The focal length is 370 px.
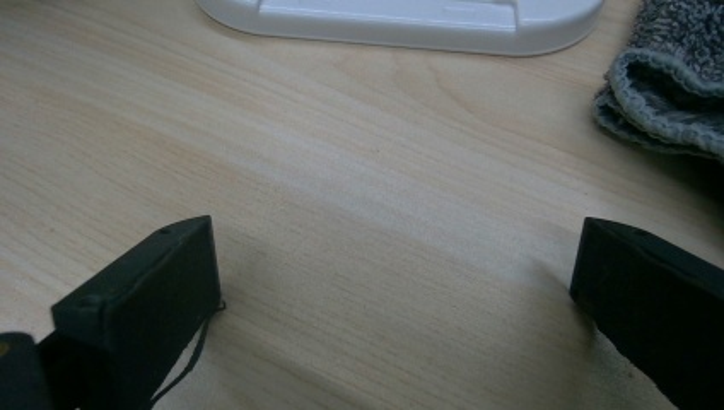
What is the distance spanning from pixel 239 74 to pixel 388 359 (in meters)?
0.108

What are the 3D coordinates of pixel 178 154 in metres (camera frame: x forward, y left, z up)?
(0.118, 0.058, 0.017)

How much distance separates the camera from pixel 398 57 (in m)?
0.137

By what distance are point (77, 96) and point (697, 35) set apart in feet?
0.672

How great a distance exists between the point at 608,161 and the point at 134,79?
0.540 ft

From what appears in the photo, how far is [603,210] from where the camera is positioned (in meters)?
0.108

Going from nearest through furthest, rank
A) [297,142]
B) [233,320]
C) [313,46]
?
[233,320]
[297,142]
[313,46]

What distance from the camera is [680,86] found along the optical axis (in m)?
0.098

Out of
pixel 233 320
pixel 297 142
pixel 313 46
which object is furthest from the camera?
pixel 313 46

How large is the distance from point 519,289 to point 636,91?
0.065 m

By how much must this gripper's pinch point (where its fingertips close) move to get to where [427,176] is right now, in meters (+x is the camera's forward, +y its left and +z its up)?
(0.002, -0.012, 0.017)

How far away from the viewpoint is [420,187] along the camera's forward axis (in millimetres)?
112

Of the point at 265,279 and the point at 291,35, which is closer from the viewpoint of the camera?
the point at 265,279

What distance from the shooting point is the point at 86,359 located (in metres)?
0.053

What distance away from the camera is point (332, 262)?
102mm

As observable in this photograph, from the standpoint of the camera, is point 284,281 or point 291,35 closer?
point 284,281

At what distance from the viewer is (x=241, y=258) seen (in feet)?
0.336

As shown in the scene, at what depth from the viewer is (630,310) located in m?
0.071

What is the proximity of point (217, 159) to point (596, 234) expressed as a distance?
10.5 centimetres

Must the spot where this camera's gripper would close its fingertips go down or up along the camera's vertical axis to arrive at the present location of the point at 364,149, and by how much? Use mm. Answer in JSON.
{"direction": "up", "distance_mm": 26}

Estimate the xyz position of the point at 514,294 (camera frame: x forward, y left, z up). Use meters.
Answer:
(0.097, -0.041, -0.023)

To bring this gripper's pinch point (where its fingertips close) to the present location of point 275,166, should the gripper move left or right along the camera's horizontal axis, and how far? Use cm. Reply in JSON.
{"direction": "left", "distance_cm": 3.6}

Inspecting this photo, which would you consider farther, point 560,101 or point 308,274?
point 560,101

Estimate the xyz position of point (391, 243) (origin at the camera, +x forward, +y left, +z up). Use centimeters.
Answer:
(10.4, -0.9, -1.0)

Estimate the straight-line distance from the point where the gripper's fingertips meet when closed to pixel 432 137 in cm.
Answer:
3.5

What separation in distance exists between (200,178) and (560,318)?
0.359ft

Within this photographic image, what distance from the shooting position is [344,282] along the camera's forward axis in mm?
99
